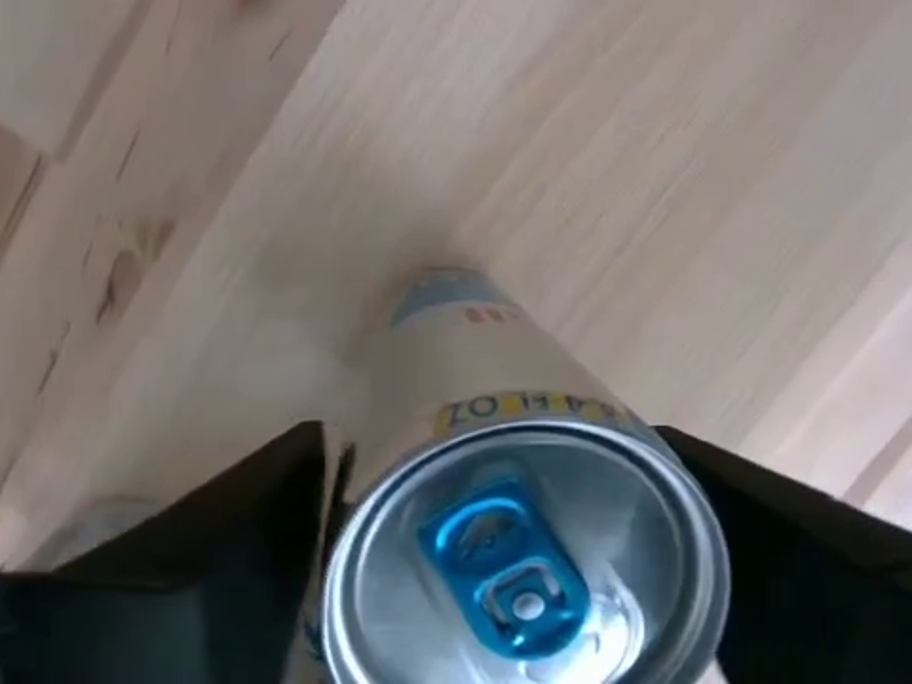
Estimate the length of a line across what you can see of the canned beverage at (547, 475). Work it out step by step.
True size ≈ 4.1 cm
Endpoints: (363, 475), (688, 475)
Size in the image = 688 - 363 = 325 px
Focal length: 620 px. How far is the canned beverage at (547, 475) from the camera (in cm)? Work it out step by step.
Distance = focal length * true size / size in the image = 620 * 4.1 / 325 = 7.8 cm
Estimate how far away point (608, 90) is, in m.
0.192
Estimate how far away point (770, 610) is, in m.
0.073
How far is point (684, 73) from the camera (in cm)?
19.3
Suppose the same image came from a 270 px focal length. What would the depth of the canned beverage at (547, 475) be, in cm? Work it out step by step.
Distance = focal length * true size / size in the image = 270 * 4.1 / 325 = 3.4 cm
